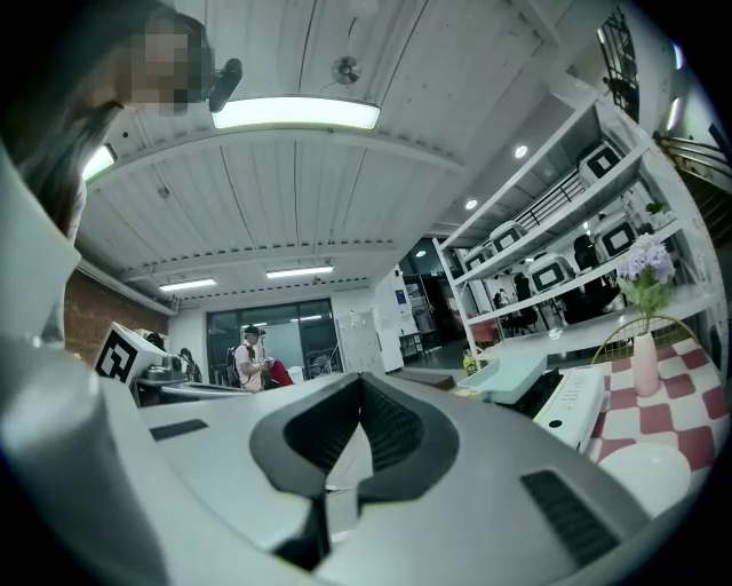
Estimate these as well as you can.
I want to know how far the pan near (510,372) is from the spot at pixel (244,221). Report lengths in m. About 2.99 m
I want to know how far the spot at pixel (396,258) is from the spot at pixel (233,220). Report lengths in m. About 3.22 m
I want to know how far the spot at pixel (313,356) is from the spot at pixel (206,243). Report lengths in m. About 3.57 m
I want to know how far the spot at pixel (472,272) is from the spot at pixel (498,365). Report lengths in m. About 1.31 m
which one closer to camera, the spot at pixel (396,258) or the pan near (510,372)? The pan near (510,372)
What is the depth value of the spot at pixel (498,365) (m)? About 0.41 m
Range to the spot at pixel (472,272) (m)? About 1.48 m
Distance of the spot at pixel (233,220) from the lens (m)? About 2.00 m
